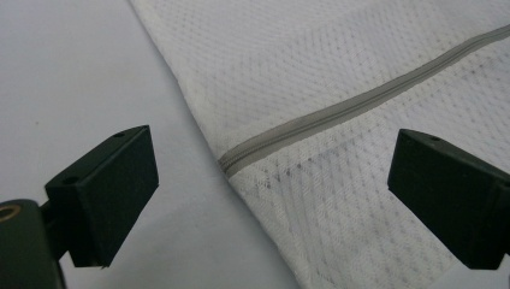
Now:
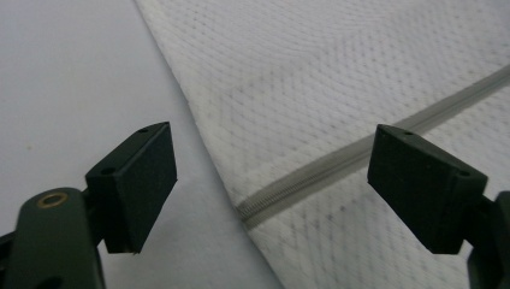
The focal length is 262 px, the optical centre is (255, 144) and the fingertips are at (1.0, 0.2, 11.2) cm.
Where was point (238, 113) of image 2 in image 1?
[221, 90]
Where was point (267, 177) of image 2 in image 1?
[245, 135]
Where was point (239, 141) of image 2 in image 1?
[221, 110]
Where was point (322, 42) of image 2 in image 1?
[294, 35]
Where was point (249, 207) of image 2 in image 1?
[229, 158]
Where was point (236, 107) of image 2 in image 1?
[219, 86]
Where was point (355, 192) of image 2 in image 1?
[321, 147]
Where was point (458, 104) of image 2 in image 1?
[410, 80]
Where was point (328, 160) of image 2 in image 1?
[298, 122]
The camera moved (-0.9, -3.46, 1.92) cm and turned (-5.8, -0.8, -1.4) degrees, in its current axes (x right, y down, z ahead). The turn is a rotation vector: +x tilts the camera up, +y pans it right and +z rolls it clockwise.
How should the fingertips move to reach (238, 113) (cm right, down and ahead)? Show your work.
In image 1: (221, 90)
Lens distortion: small
Without the rotation = (221, 90) rotated by (5.8, 0.8, 1.4) degrees = (226, 61)
Disparity in y = 61 - 113 = -52 px
Pixels from centre = 61 - 144 = -83 px
Depth = (focal length × move down - pixels from centre × move ahead) / disparity = (262 × (-3.46) - (-83) × 1.92) / (-52) = (-906.52 - (-159.36)) / (-52) = -747.16 / (-52) = 14.4 cm
Right of the camera = (x - centre x) × depth / focal length = (238 - 255) × 14.4 / 262 = -0.9 cm
Down from the camera = (y - centre y) × depth / focal length = (113 - 144) × 14.4 / 262 = -1.7 cm
From the fingertips = (right, down, depth) - fingertips = (-0.9, -1.7, 14.4) - (1.0, 0.2, 11.2) = (-1.9, -1.9, 3.2) cm
Between the fingers? no
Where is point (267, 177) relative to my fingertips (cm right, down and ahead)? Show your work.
In image 1: (245, 135)
Lens distortion: small
Without the rotation = (245, 135) rotated by (5.8, 0.8, 1.4) degrees = (249, 108)
Disparity in y = 108 - 177 = -69 px
Pixels from centre = 108 - 144 = -36 px
Depth = (focal length × move down - pixels from centre × move ahead) / disparity = (262 × (-3.46) - (-36) × 1.92) / (-69) = (-906.52 - (-69.12)) / (-69) = -837.4 / (-69) = 12.1 cm
Right of the camera = (x - centre x) × depth / focal length = (267 - 255) × 12.1 / 262 = 0.6 cm
Down from the camera = (y - centre y) × depth / focal length = (177 - 144) × 12.1 / 262 = 1.5 cm
From the fingertips = (right, down, depth) - fingertips = (0.6, 1.5, 12.1) - (1.0, 0.2, 11.2) = (-0.4, 1.3, 0.9) cm
Between the fingers? maybe
